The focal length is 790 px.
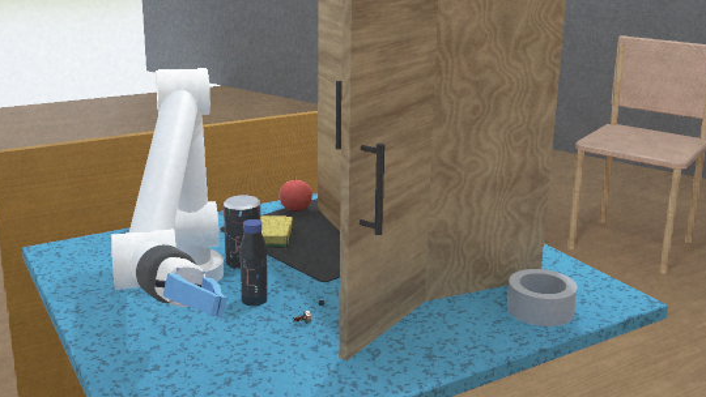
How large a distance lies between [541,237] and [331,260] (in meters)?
0.39

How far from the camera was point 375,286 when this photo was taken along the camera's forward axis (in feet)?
3.88

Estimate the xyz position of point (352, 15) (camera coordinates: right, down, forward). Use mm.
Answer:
(-1, -231, 986)

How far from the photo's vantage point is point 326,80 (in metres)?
1.58

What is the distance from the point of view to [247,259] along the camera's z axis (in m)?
1.29

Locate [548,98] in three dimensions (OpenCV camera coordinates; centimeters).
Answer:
(32.4, -16.6, 129.9)

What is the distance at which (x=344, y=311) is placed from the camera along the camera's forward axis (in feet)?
3.72

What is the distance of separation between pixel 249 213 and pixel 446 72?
0.44m

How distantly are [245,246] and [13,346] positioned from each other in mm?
909

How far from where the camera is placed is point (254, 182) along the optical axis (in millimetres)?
2086

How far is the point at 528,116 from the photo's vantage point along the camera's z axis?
4.250 feet

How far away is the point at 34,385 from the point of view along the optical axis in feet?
6.41

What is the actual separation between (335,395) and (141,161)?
3.345 ft

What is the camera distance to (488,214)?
1.33m

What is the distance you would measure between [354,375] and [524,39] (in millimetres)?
581

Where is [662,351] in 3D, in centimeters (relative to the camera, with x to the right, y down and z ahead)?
(99.7, 49.3, 256.5)

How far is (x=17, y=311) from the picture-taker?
1.88 m
